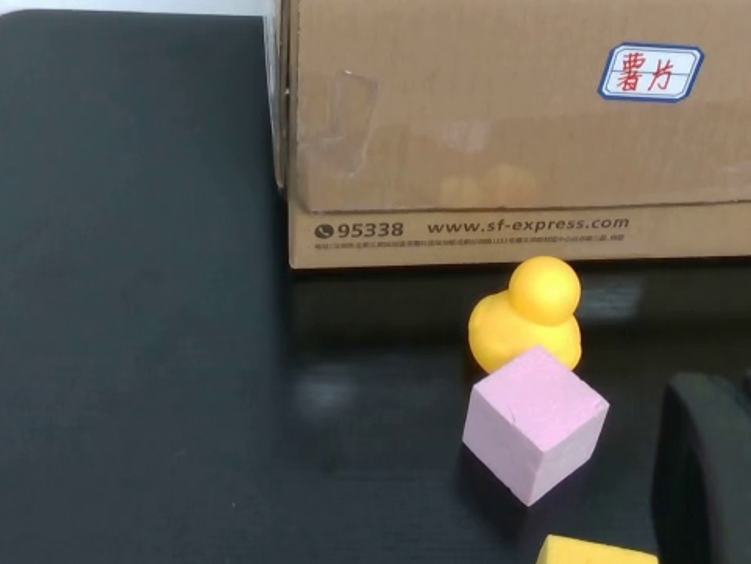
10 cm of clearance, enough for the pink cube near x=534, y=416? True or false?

true

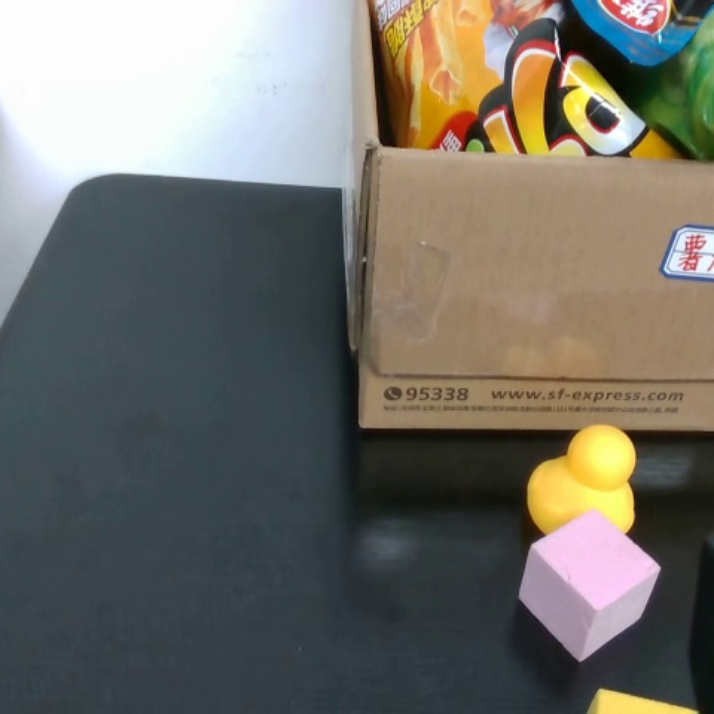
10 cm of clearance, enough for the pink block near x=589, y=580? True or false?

true

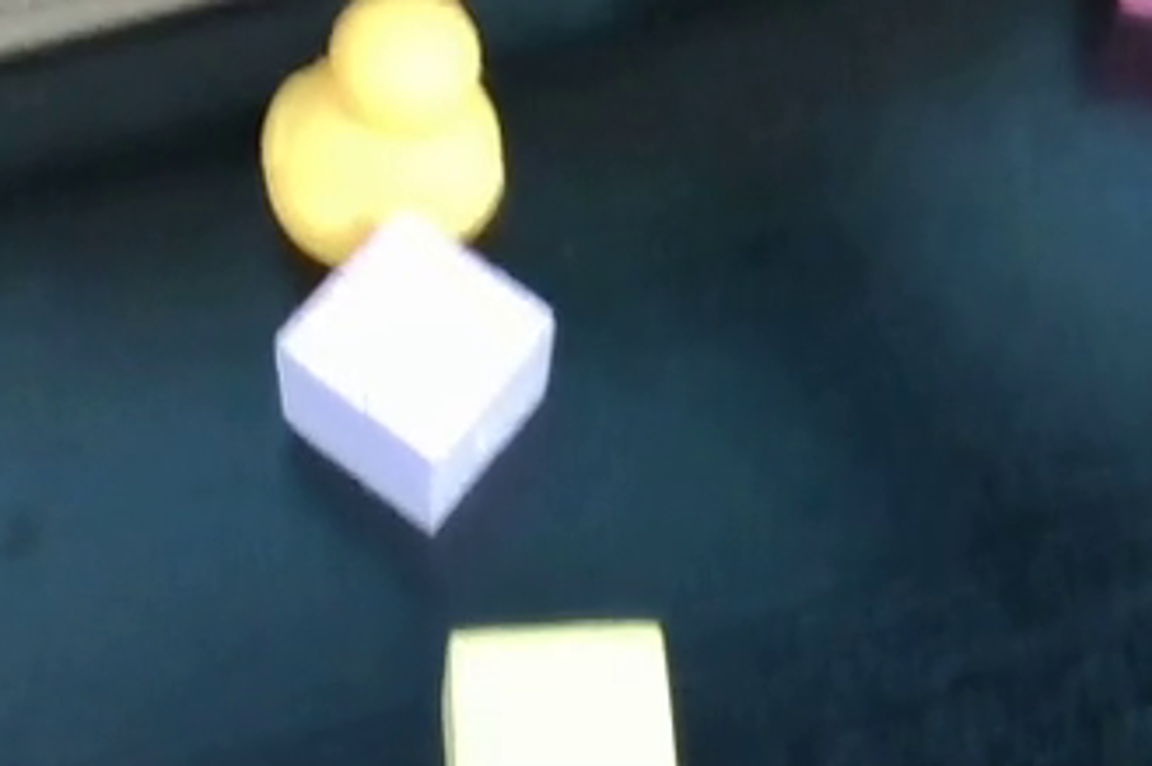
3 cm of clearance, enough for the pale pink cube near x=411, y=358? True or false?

false

